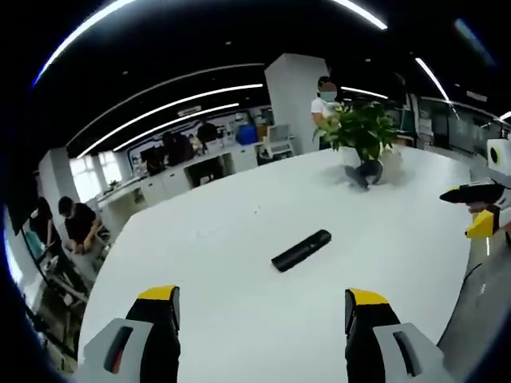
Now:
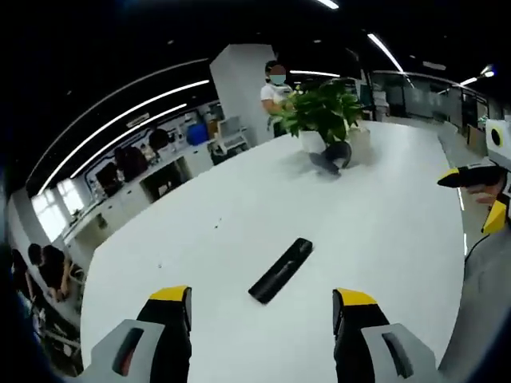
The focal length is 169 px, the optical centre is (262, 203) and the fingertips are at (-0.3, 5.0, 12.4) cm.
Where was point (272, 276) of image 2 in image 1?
[293, 252]
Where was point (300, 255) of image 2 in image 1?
[320, 242]
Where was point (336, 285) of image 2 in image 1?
[349, 282]
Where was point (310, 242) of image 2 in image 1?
[329, 235]
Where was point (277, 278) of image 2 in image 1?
[298, 255]
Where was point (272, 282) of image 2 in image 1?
[293, 256]
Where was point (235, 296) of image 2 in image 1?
[259, 263]
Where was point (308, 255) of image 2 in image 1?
[326, 243]
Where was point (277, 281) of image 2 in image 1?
[297, 257]
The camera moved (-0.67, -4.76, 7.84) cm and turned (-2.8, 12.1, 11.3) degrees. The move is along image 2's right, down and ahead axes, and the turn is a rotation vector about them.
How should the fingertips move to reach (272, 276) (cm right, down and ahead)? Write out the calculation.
Same point in image 1: (293, 252)
Lens distortion: too large to triangulate
Estimated depth ≈ 27.7 cm
Right of the camera ≈ 1.6 cm
Down from the camera ≈ 12.7 cm
Offset = (right, down, depth) - fingertips = (1.6, 12.7, 27.7) - (-0.3, 5.0, 12.4) = (1.9, 7.7, 15.3) cm
Between the fingers? no
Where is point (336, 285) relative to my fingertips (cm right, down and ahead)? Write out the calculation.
Same point in image 1: (349, 282)
Lens distortion: too large to triangulate
Estimated depth ≈ 23.5 cm
Right of the camera ≈ 12.1 cm
Down from the camera ≈ 13.4 cm
Offset = (right, down, depth) - fingertips = (12.1, 13.4, 23.5) - (-0.3, 5.0, 12.4) = (12.4, 8.4, 11.1) cm
Between the fingers? no
